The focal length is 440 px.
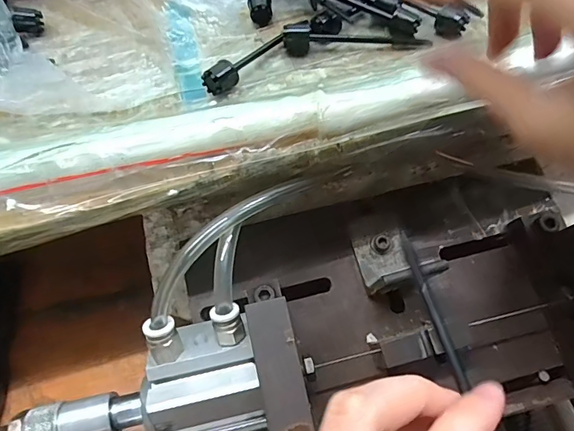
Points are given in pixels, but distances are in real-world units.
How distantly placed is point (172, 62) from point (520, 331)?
26.5 cm

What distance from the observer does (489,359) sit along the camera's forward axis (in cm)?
26.2

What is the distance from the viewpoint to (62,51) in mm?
276

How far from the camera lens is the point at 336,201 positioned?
0.305m

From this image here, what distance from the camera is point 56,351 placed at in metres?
0.308

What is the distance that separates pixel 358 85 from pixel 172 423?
18.5 centimetres

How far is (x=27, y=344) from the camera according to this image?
0.310 m

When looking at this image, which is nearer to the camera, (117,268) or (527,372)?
(527,372)

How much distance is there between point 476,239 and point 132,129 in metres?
0.217

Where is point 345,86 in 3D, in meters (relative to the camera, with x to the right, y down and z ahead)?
(0.030, -0.065, 0.222)

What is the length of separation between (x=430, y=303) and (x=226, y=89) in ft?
0.507

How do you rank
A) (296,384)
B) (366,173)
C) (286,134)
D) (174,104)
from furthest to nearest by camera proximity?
(366,173) → (174,104) → (286,134) → (296,384)

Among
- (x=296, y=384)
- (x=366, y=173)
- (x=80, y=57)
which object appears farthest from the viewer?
(x=366, y=173)

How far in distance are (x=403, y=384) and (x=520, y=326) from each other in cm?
16.5

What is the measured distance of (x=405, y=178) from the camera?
31.4cm

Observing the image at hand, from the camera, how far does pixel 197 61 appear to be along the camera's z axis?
0.264 metres

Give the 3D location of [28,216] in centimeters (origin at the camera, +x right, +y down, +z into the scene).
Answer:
(-12.2, 0.0, 20.6)

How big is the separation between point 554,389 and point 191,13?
32.5 cm

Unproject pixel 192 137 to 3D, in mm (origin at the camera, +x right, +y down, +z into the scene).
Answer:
(-45, -37, 210)

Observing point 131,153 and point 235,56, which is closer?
point 131,153

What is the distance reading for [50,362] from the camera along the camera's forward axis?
0.304m

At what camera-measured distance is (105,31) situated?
284 millimetres
